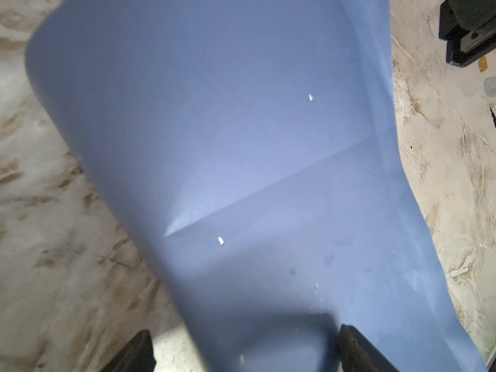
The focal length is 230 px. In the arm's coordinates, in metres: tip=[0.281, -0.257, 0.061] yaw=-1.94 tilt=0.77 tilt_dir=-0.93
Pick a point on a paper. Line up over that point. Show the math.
Paper: at (243, 154)
Going straight down, the gripper lands at: (244, 347)
Error right in the picture ~ -0.015 m
Error up in the picture ~ 0.063 m
Picture right, in the arm's axes = (cos(yaw), sin(yaw)) = (cos(-1.94), sin(-1.94)) = (-0.361, -0.933)
Picture up, in the arm's axes = (-sin(yaw), cos(yaw)) = (0.933, -0.361)
Move = error right * picture right + error up * picture up = -0.015 * (-0.361, -0.933) + 0.063 * (0.933, -0.361) = (0.064, -0.009) m
Target = tip + move = (0.281, -0.257) + (0.064, -0.009) = (0.345, -0.266) m
Distance to move = sqrt(0.064**2 + (-0.009)**2) = 0.065 m
Lined up before the move (within 0.02 m)? 0.065 >= 0.02, so no
